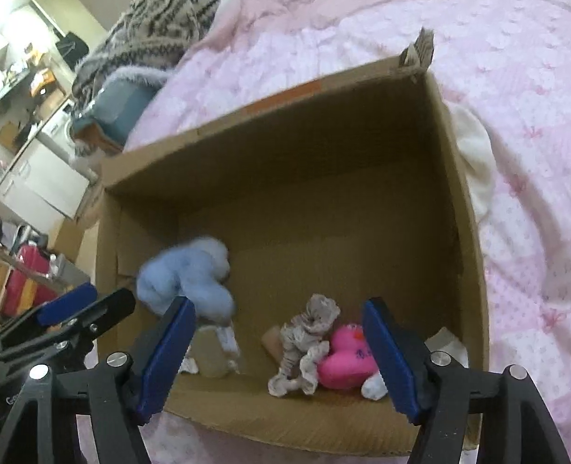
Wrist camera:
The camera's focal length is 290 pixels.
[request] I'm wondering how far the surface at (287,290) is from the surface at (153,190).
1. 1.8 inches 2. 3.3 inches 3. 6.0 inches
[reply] 3
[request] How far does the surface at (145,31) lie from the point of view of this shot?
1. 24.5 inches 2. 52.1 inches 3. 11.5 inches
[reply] 1
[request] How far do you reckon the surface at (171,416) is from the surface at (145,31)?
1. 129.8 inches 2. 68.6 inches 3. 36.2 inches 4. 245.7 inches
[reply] 3
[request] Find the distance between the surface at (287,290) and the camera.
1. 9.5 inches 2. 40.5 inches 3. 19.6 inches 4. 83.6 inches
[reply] 1
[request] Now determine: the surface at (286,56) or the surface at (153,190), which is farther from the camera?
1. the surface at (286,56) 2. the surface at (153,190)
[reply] 1
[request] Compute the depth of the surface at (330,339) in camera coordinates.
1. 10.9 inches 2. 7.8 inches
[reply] 2
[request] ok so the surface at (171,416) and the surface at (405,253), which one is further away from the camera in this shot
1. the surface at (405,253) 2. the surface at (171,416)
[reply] 2
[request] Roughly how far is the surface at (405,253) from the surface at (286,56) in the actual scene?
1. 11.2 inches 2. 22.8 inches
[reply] 2
